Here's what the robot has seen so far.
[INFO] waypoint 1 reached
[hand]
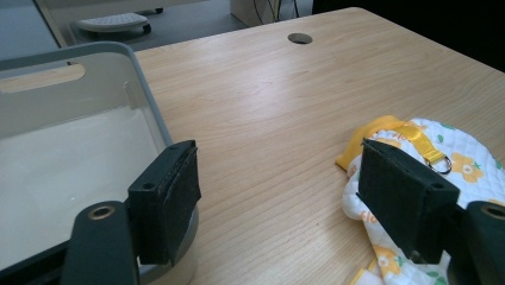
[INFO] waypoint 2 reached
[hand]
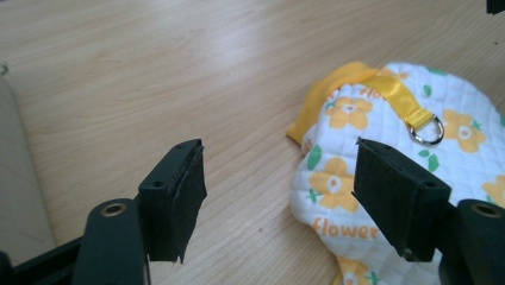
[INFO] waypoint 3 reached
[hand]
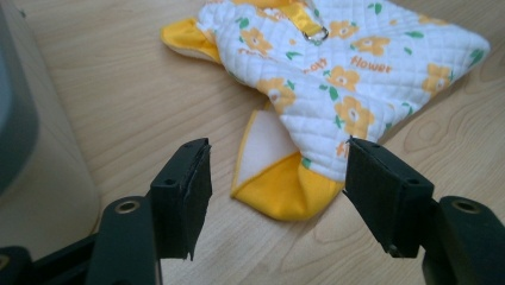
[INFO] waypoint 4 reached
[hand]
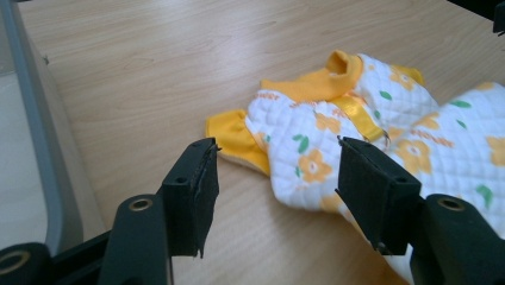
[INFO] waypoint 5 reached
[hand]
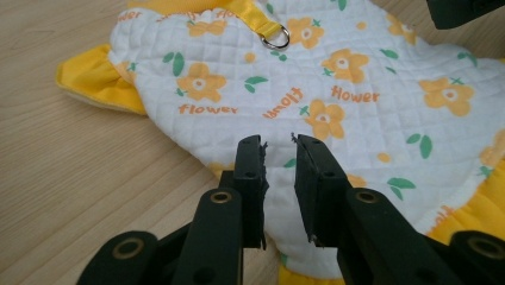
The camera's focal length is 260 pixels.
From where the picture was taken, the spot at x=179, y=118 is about 5.4 inches away.
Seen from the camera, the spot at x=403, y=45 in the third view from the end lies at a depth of 8.0 inches.
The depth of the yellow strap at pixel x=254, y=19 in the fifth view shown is 7.3 inches.
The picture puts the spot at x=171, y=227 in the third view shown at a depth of 2.8 inches.
